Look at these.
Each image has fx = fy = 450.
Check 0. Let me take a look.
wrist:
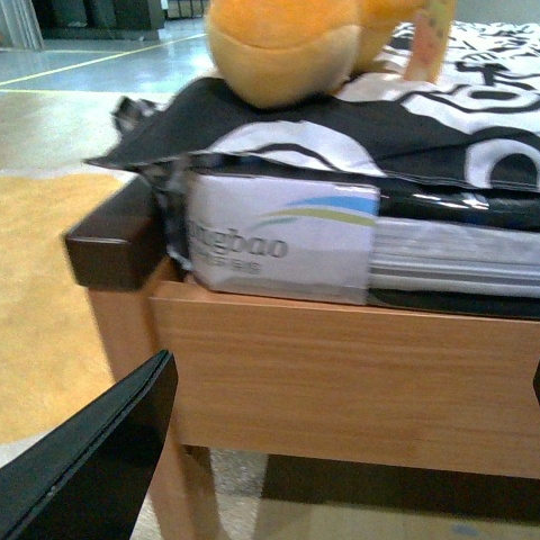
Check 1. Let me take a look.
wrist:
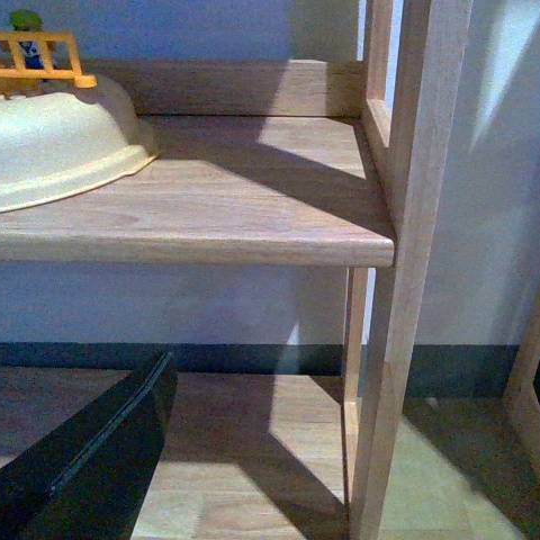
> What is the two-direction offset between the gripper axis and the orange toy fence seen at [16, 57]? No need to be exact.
Left: 202 mm; up: 48 mm.
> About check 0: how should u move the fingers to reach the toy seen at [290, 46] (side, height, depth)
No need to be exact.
Left: 22 mm; up: 55 mm; forward: 213 mm.
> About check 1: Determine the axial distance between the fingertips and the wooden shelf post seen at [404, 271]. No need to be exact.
144 mm.
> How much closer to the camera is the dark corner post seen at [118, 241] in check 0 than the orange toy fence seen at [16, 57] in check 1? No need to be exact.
38 mm.
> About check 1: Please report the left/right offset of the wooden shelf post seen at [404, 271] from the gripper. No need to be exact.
Right: 43 mm.
